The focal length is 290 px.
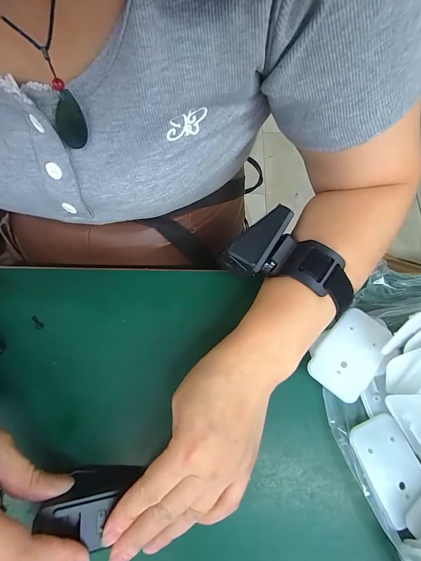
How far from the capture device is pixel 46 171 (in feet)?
0.651

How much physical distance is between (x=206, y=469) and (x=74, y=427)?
0.123 metres

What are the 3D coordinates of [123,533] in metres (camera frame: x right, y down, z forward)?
(-0.056, 0.162, 0.184)

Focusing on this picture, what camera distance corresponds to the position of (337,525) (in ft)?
0.688

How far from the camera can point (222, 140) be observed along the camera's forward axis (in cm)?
21.5

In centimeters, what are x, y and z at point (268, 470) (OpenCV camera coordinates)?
(4.5, 14.7, 22.2)

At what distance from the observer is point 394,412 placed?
218mm

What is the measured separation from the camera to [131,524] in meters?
0.184

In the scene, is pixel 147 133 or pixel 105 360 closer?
pixel 147 133

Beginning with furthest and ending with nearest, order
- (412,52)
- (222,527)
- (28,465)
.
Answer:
(222,527) → (28,465) → (412,52)

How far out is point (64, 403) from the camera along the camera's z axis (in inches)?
9.46

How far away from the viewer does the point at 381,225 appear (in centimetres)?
22.6

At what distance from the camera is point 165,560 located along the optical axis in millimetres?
208

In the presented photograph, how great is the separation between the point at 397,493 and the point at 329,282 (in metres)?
0.160

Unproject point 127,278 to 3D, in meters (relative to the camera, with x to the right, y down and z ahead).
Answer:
(-0.082, -0.002, 0.284)

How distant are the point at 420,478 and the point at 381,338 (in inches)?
4.05

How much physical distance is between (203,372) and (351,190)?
0.180m

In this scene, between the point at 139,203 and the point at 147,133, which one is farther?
the point at 139,203

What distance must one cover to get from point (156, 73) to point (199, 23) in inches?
1.21

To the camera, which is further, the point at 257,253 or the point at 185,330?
the point at 185,330

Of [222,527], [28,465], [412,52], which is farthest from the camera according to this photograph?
[222,527]

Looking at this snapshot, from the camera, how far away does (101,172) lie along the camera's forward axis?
20.0 cm

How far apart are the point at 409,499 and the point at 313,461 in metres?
0.067
